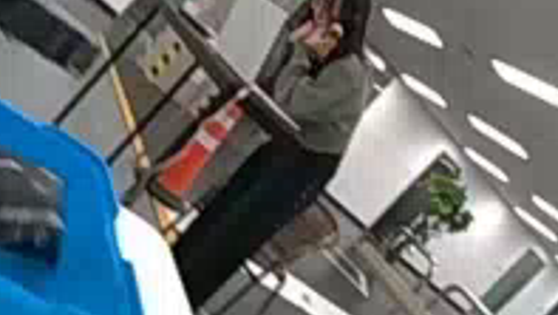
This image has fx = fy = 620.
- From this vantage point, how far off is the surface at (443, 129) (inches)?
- ~276.2 in
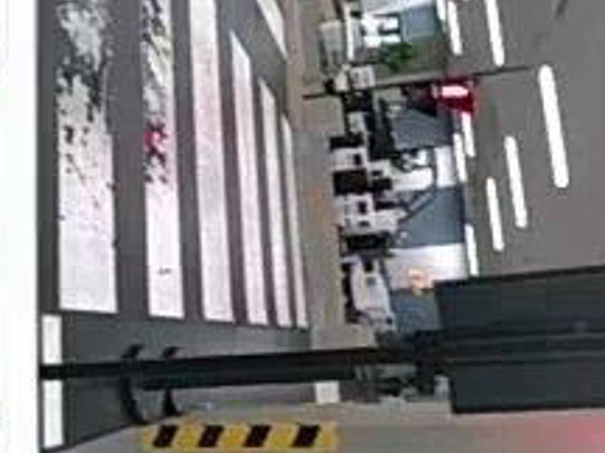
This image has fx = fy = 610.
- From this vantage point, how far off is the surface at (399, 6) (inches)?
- ~323.2 in
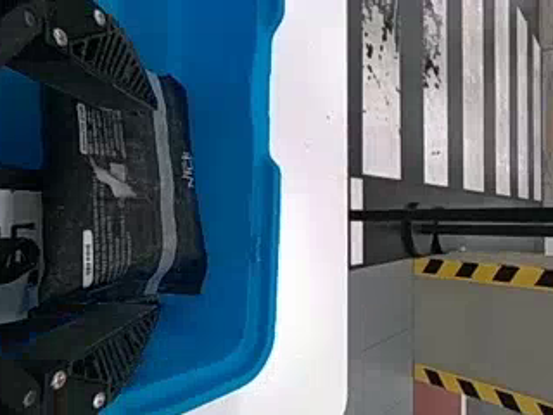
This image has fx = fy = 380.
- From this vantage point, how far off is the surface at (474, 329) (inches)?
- ~78.5 in
